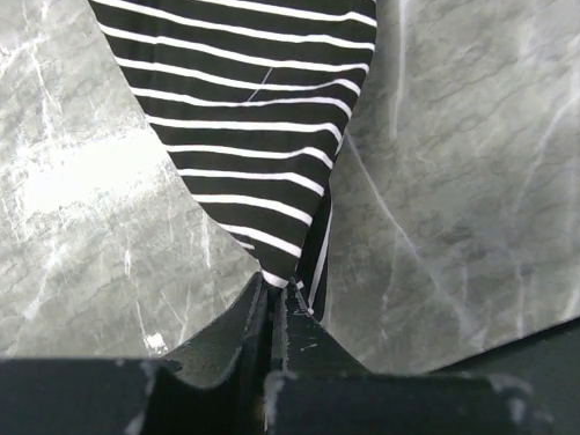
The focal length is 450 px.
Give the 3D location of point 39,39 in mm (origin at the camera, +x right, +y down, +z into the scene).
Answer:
(-107, -76, 195)

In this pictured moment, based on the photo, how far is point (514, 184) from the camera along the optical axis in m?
0.193

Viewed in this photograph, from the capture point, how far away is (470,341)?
0.200 m

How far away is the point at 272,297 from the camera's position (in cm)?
12.2

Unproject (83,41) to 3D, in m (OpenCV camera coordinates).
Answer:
(-0.088, -0.075, 0.195)

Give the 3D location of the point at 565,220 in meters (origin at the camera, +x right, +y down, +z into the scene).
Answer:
(0.119, 0.001, 0.194)

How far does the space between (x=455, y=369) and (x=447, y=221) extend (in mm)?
68

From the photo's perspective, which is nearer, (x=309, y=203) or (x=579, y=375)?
(x=309, y=203)

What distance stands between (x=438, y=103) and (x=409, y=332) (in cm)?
10.0

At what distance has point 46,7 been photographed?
19.4cm

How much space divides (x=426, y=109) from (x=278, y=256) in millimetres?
92

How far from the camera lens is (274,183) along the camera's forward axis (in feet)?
0.578

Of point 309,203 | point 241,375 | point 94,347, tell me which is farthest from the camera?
point 94,347

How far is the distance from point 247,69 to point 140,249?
9.1 centimetres

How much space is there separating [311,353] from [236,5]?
0.505 feet

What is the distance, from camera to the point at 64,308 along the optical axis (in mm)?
206

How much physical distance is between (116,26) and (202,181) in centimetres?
7.3

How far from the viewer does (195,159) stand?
192 millimetres

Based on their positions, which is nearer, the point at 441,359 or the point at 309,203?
the point at 309,203

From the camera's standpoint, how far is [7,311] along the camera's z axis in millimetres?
207

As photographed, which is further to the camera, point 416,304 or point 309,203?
point 416,304

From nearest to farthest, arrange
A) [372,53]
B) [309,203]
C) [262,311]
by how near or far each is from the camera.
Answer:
[262,311] → [309,203] → [372,53]

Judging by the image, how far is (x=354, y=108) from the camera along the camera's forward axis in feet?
0.632
